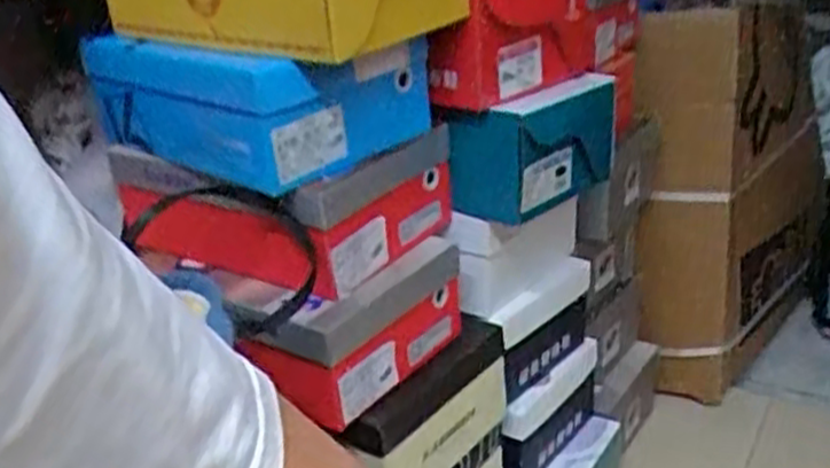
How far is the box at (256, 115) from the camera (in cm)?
88.3
